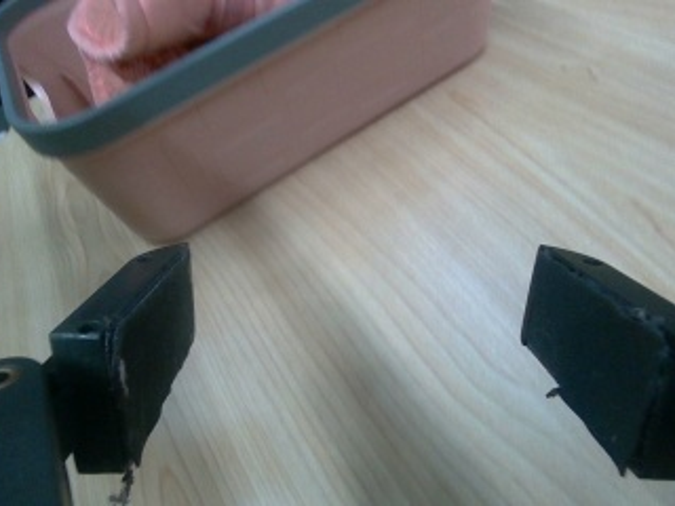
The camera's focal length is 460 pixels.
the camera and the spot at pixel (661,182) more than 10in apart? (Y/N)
N
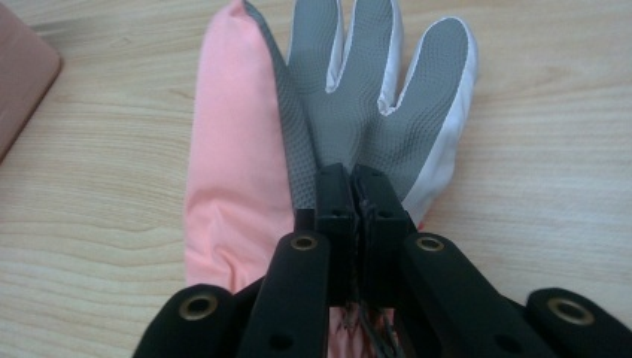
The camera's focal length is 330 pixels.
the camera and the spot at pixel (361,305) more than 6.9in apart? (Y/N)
N
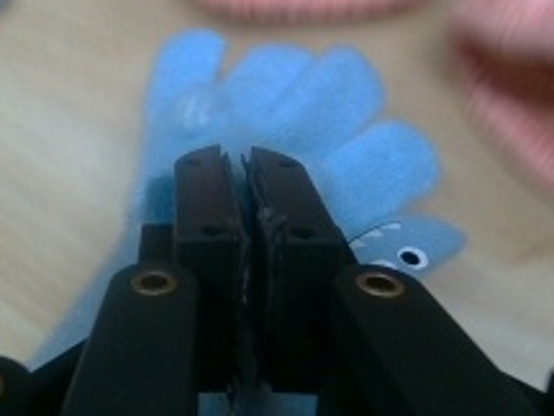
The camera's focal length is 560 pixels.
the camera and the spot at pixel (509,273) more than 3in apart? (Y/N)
Y
